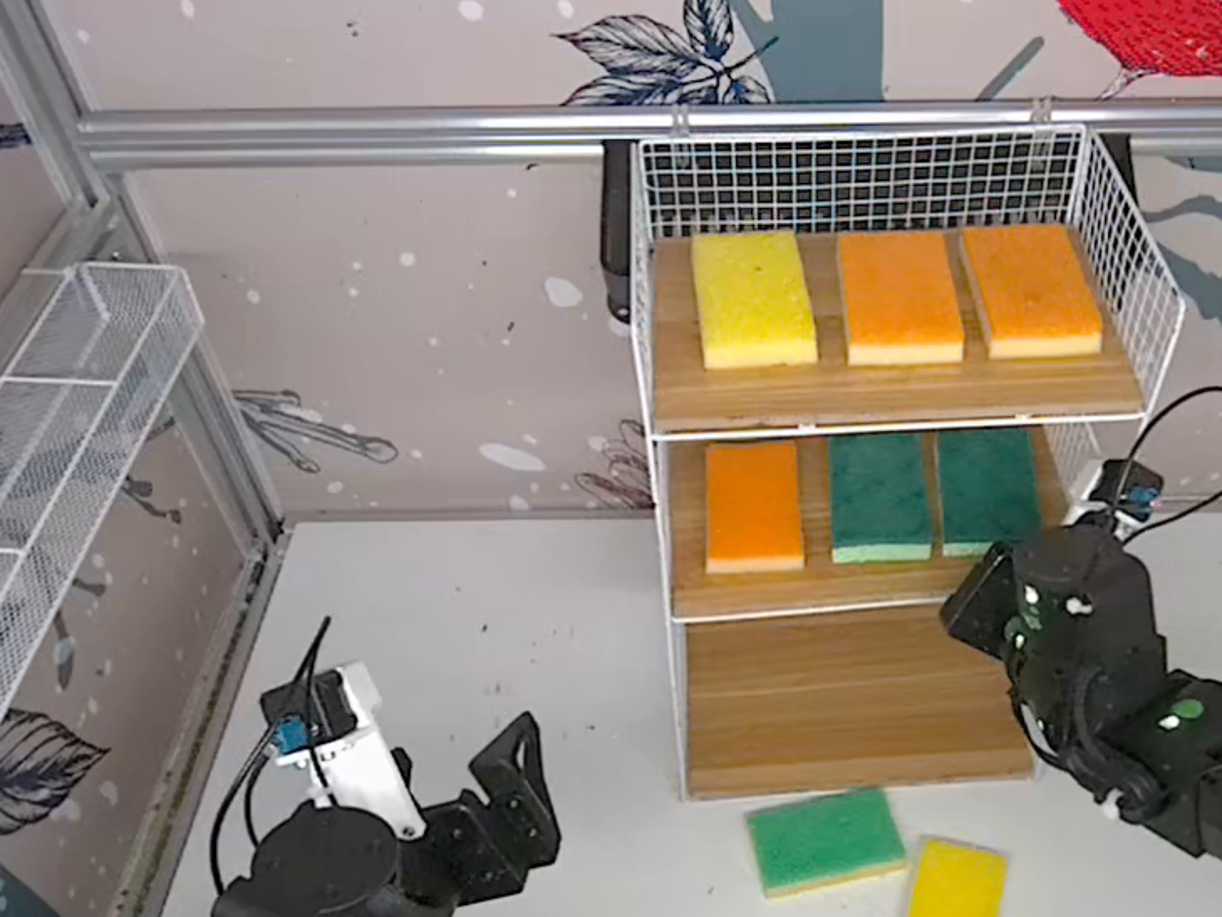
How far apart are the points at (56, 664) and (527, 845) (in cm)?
55.2
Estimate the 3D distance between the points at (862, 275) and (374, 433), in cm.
62.8
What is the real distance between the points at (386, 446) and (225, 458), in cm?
15.0
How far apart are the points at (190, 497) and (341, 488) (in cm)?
14.5
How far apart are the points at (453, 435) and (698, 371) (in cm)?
55.3
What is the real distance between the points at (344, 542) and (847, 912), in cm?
65.0
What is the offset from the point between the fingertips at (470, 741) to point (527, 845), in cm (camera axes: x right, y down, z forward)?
4.7, 4.6, -6.8
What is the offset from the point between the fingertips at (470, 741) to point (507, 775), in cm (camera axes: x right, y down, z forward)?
4.1, 0.8, -8.7
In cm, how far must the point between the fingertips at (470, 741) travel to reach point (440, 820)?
10.9
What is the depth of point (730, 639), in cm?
111.0
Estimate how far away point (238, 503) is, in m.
1.222
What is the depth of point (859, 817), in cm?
99.0
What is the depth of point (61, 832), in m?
0.950
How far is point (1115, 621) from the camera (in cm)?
61.9
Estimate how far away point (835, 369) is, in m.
0.741
